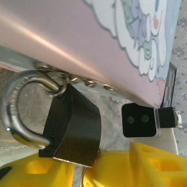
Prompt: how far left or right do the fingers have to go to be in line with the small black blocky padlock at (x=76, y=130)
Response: left 1.1 centimeters

